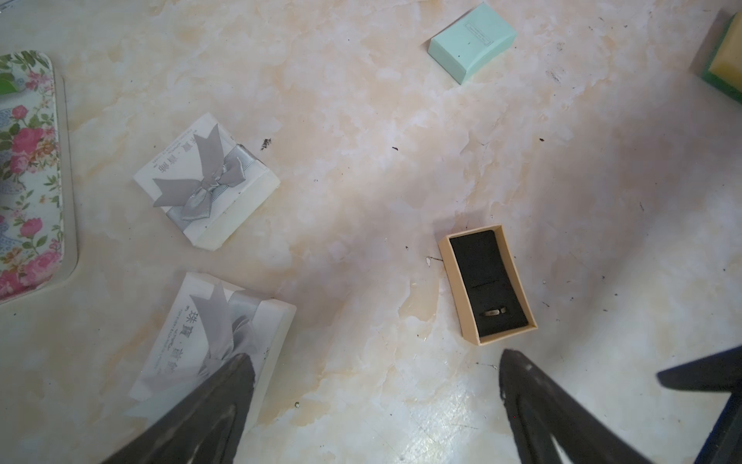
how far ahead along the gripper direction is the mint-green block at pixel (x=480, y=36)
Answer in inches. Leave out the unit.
10.1

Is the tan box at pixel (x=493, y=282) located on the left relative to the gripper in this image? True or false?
False

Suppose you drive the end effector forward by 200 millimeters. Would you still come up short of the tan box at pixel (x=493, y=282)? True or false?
False

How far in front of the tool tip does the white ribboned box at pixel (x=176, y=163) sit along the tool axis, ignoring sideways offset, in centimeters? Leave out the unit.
13.1

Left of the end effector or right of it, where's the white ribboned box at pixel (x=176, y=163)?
left

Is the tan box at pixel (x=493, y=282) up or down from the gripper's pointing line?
down

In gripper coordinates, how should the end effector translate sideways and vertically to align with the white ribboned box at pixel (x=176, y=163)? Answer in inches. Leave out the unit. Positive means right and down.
(-5.9, -1.4)

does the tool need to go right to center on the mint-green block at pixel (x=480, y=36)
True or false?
True

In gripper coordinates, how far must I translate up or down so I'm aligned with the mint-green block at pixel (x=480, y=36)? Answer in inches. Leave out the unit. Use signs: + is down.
-5.0

